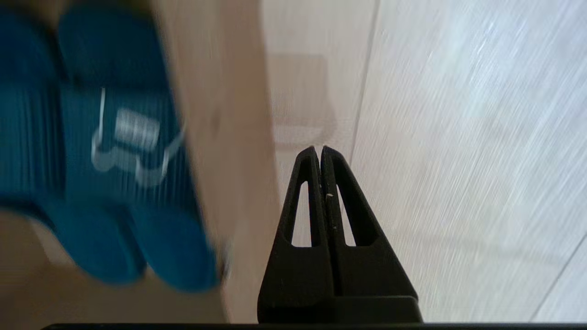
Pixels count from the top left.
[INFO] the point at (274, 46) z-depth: 225 millimeters
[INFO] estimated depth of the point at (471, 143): 229 millimeters
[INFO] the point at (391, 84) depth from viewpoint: 222 millimeters
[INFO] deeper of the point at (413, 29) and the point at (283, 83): the point at (283, 83)
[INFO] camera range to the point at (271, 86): 239 millimeters
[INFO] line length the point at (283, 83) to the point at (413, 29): 101 millimeters
